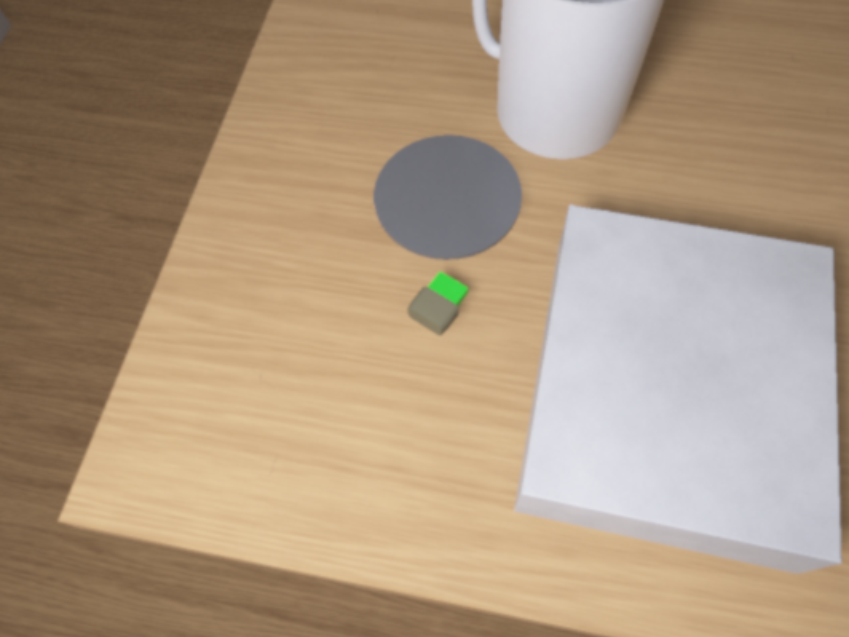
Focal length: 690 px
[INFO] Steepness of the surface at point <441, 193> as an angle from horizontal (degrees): 0
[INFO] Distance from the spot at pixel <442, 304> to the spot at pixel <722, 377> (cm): 16
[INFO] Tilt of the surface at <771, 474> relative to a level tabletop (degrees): 0
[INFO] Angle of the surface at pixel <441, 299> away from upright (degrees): 83
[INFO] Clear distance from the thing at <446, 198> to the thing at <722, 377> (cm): 3
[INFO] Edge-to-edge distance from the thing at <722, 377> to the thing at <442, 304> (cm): 5
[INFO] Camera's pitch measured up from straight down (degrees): 26
